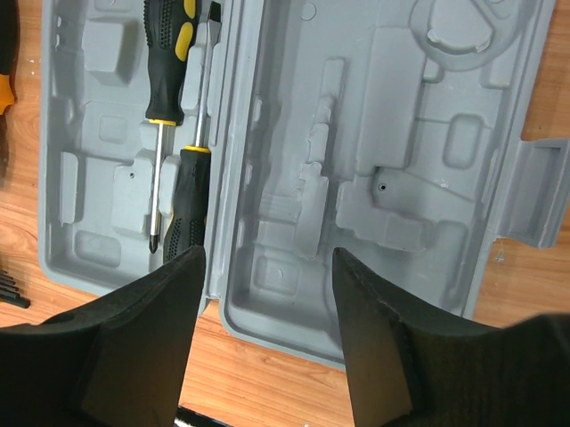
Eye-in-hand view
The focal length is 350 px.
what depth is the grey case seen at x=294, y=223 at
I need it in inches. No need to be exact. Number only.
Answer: 7
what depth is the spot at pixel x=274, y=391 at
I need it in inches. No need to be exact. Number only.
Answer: 8
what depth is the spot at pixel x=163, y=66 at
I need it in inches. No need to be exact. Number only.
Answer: 7
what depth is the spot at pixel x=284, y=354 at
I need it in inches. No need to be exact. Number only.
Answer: 8
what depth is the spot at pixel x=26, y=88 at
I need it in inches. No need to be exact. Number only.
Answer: 9
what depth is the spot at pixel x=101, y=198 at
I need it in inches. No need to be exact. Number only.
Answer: 9
